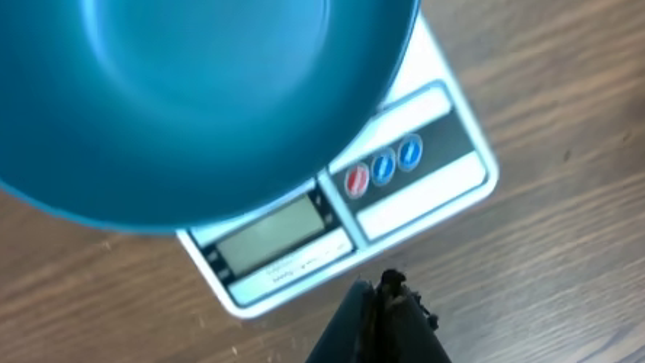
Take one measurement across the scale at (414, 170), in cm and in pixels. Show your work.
Real size ≈ 15.7 cm
Edge pixels: (226, 309), (463, 97)
Apparent size = sqrt((463 - 226)^2 + (309 - 97)^2) = 318 px
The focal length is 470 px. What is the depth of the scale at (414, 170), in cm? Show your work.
Distance = focal length * real size / apparent size = 470 * 15.7 / 318 = 23.2 cm
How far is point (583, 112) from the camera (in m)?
0.241
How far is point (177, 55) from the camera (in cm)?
20.5
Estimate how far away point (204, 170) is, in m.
0.181
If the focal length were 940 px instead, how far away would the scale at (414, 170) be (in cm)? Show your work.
Distance = focal length * real size / apparent size = 940 * 15.7 / 318 = 46.4 cm
